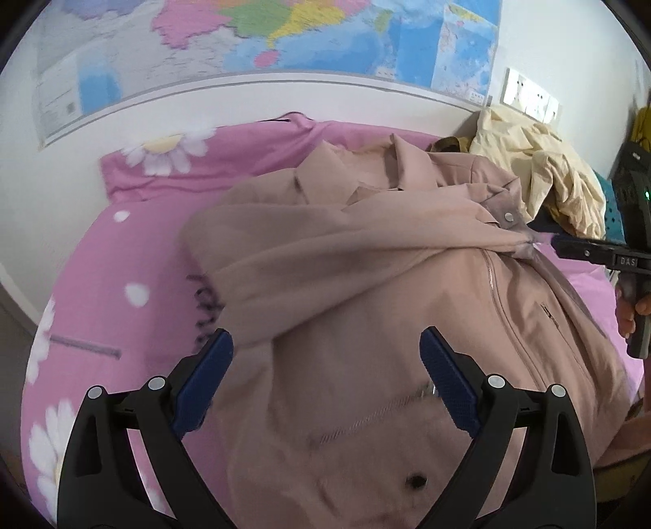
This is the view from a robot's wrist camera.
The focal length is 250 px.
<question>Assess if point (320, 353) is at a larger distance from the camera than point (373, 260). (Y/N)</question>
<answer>N</answer>
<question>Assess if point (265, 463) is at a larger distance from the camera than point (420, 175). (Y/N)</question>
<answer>N</answer>
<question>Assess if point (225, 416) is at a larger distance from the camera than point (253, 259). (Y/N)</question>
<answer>N</answer>
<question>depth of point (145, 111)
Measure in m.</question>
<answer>Approximately 0.267 m</answer>
